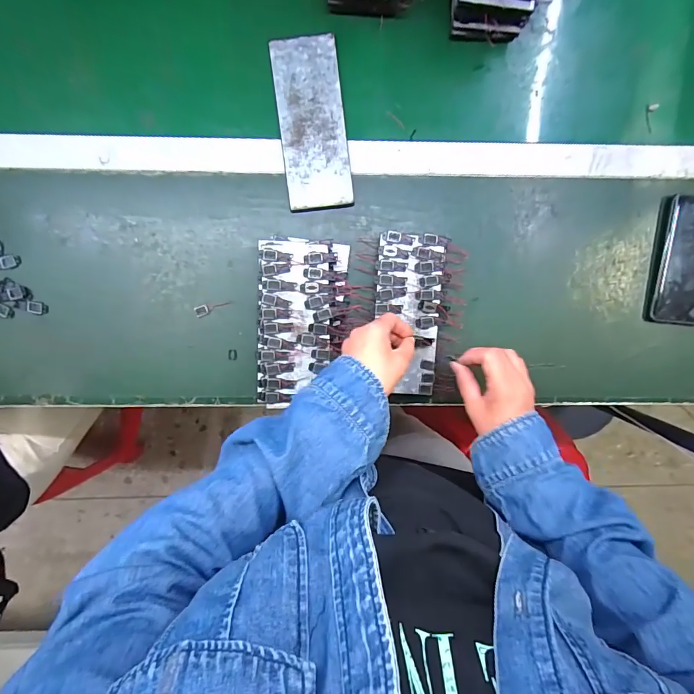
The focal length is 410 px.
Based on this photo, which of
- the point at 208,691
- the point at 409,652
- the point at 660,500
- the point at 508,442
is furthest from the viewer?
the point at 660,500

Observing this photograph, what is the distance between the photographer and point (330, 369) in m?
0.426

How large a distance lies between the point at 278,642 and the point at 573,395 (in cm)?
50.3

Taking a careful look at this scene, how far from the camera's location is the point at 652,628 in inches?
12.47

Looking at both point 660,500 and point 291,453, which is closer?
point 291,453

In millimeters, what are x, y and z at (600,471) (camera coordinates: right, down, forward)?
(833, 407, 1333)

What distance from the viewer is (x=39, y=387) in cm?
52.9

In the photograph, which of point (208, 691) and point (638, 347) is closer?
point (208, 691)

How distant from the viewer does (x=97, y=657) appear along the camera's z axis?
220 mm

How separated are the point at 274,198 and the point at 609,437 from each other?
4.324 ft

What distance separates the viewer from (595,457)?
1330 mm

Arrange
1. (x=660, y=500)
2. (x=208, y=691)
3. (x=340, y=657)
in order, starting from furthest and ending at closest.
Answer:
(x=660, y=500)
(x=340, y=657)
(x=208, y=691)

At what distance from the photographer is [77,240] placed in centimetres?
51.1

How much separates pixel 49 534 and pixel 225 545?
1.300 meters

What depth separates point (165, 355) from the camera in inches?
20.99

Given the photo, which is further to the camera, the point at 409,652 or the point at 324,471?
the point at 324,471

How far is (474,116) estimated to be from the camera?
520mm

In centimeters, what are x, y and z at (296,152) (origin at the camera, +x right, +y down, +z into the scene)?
(-6.3, -24.1, 50.4)

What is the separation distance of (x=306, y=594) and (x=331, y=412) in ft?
0.588

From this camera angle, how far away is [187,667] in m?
0.175

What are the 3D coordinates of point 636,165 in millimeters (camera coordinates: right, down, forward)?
(370, -233, 520)

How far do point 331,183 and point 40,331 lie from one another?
1.365 feet

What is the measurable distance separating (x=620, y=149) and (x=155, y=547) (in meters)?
0.677
